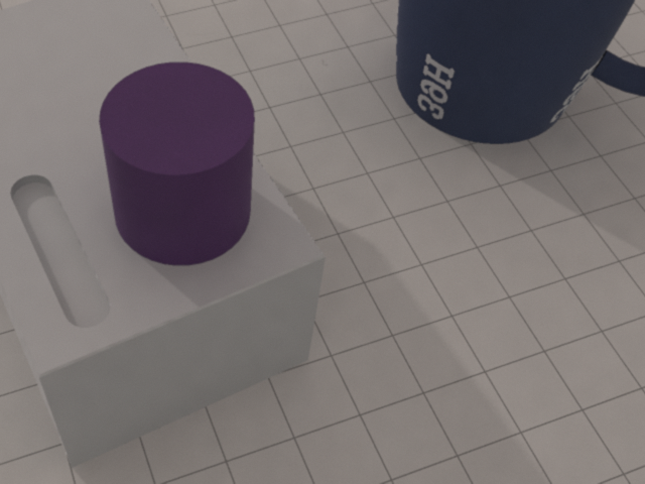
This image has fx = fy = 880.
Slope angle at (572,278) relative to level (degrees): 0
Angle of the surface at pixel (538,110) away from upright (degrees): 7
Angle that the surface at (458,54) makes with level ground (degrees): 85
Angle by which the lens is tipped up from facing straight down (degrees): 36
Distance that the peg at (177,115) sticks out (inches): 1.4
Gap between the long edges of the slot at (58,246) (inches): 0.4
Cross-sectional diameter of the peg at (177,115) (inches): 1.4
